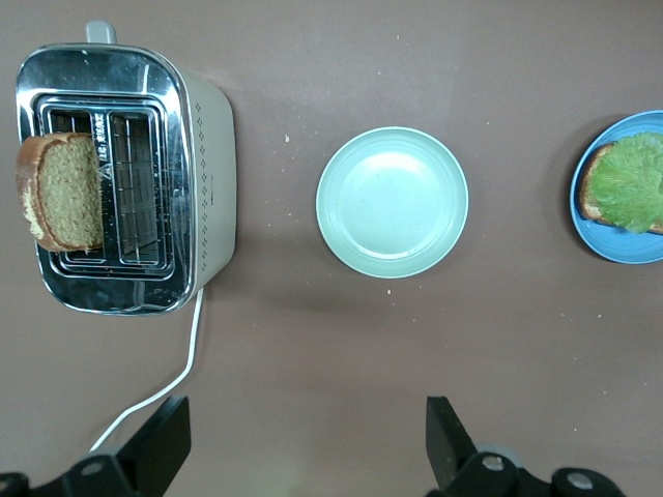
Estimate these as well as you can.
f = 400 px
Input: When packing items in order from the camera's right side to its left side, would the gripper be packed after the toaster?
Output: no
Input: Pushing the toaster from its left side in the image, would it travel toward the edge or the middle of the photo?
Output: the middle
